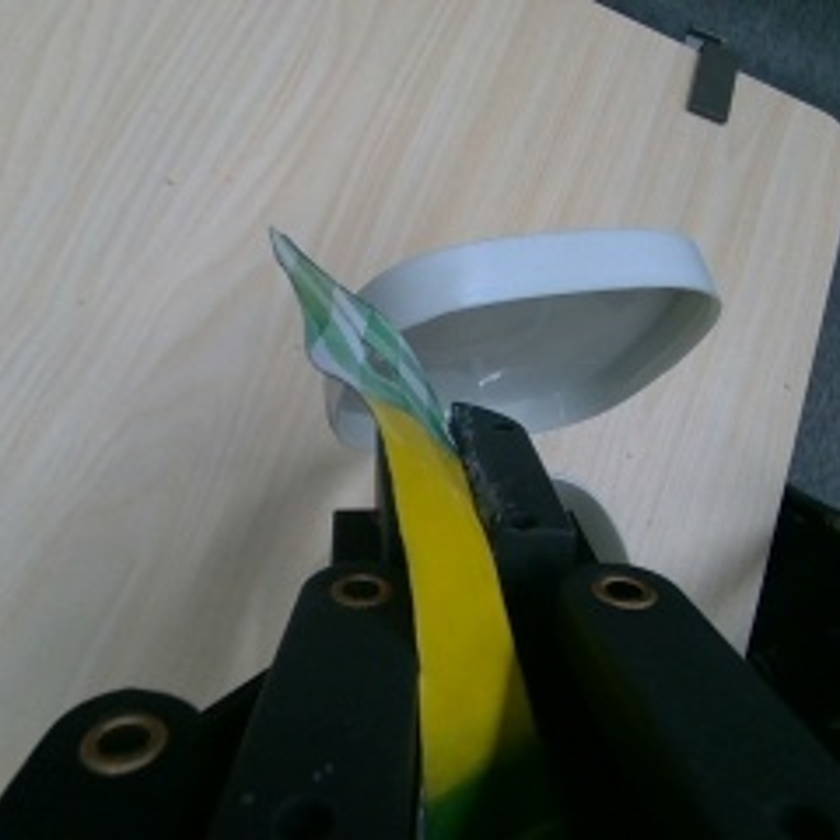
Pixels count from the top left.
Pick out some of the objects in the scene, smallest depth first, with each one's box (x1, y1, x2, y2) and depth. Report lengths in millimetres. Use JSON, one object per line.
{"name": "white bowl", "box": [326, 231, 721, 448], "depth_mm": 160}
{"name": "black metal clip", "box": [686, 28, 738, 122], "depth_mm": 385}

